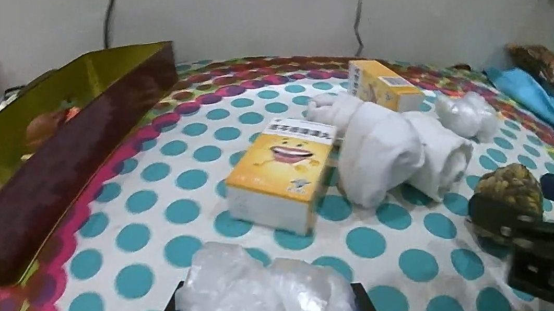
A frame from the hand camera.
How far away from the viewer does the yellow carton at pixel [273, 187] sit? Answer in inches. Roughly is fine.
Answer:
Approximately 7 in.
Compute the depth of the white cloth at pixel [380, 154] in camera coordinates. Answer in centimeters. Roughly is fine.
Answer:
The camera is 17 cm from the white cloth at pixel [380, 154].
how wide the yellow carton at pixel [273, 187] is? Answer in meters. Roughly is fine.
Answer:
Somewhere near 0.05 m.
